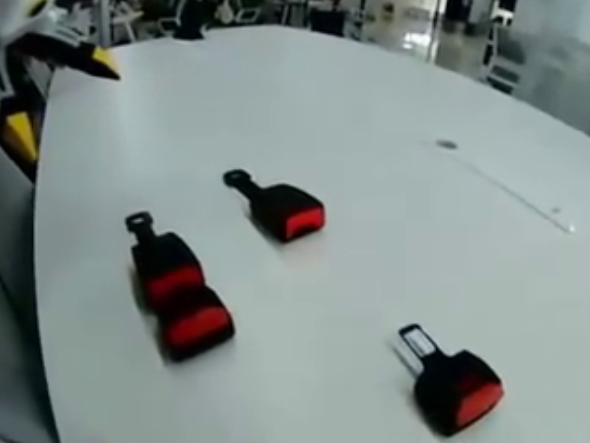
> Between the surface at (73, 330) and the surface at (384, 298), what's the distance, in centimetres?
26.6 cm.
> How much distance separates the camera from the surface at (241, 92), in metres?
0.809 m.
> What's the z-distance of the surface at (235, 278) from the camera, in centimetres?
33.9 cm.
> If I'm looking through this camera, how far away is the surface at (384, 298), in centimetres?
32.1 cm.
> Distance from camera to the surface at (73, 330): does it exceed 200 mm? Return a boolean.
True
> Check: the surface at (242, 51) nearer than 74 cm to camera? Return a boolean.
False
